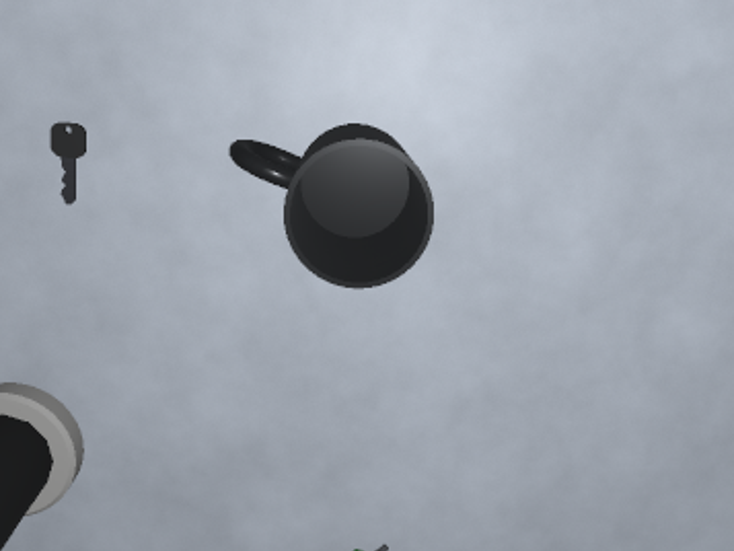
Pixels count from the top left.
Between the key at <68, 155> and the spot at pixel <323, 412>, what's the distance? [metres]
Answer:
Approximately 0.229 m.
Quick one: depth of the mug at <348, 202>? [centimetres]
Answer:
Its depth is about 49.0 cm.
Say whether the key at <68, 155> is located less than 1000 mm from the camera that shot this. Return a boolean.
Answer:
true
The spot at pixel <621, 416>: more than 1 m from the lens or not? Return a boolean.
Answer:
false
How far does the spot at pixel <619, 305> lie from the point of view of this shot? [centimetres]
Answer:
About 51.7 cm from the camera.
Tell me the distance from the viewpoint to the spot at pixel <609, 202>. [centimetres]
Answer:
50.0 cm from the camera.
